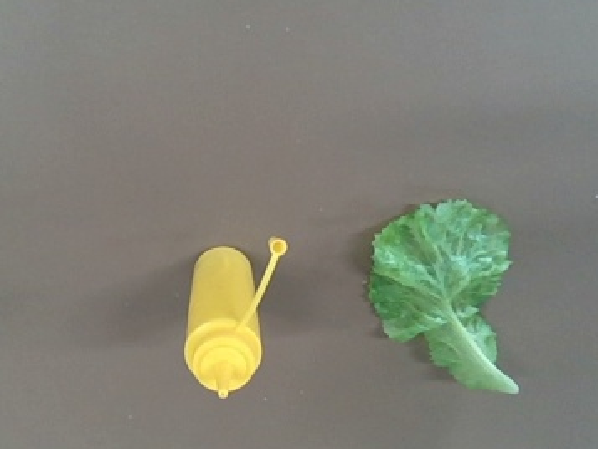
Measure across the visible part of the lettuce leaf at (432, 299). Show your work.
Real size ≈ 9.4 cm
Opposite edges: (373, 303), (491, 296)
Apparent size = √((491 - 373)² + (303 - 296)²) = 118 px
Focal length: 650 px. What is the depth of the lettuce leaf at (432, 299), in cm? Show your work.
Distance from the camera = focal length × real size / apparent size = 650 × 9.4 / 118 = 51.8 cm
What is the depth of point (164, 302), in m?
0.54
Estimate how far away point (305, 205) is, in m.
0.51
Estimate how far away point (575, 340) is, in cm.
54.7
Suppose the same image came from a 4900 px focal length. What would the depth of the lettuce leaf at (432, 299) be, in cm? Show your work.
Distance from the camera = focal length × real size / apparent size = 4900 × 9.4 / 118 = 390.3 cm
